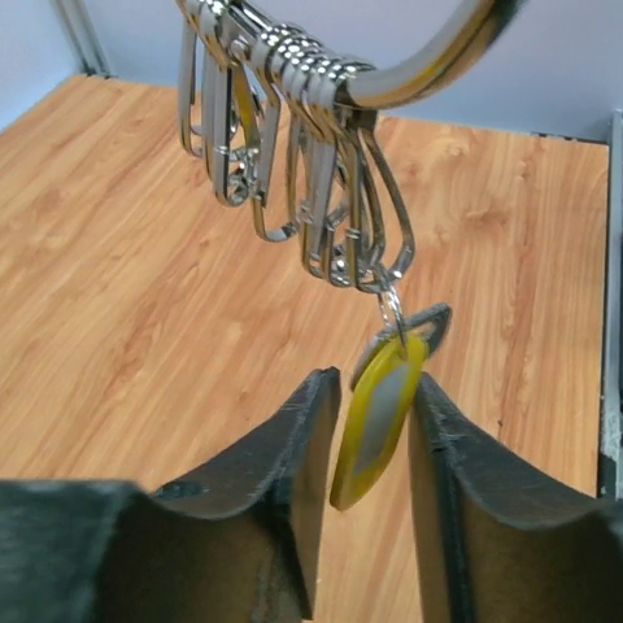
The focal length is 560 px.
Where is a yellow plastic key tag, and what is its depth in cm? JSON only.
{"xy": [388, 382], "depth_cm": 12.9}
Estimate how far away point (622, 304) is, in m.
0.471
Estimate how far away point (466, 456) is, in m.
0.090
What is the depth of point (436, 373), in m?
0.438
